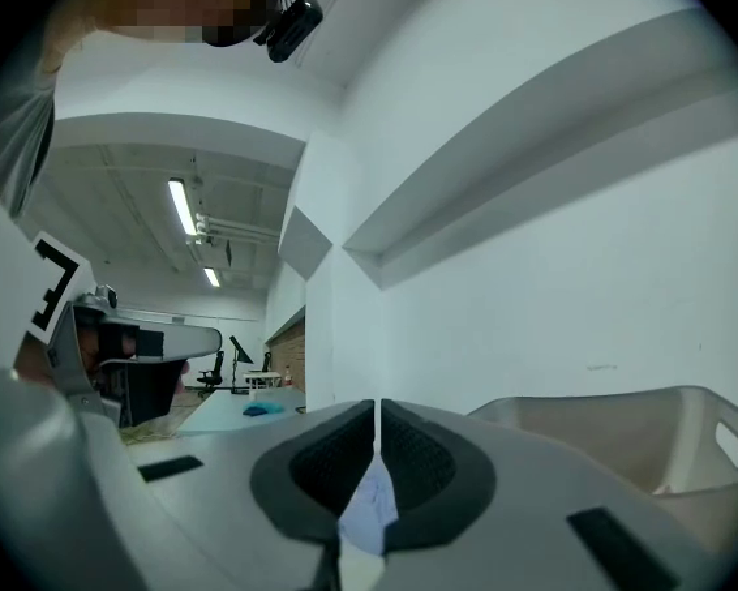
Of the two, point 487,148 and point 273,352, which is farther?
point 273,352

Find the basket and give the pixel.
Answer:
(638,439)

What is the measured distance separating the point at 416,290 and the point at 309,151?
74.9cm

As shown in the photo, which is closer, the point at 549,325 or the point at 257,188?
the point at 549,325

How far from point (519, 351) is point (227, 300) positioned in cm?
633.5

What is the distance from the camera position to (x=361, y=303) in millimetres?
665

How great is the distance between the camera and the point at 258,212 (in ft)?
8.634

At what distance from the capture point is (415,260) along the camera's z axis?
1.919 feet

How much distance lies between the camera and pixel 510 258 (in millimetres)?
341

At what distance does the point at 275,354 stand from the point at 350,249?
11.385 feet

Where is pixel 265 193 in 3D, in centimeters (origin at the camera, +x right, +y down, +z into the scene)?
(-138.8, -137.0, 233.7)

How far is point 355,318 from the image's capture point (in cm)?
63.5

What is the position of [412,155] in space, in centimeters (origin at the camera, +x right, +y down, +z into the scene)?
(9.5, -31.6, 38.9)

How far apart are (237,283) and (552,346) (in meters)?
6.150

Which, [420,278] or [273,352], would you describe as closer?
[420,278]

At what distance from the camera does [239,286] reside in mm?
5126

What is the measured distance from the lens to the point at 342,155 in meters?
0.828

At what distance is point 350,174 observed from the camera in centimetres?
70.7
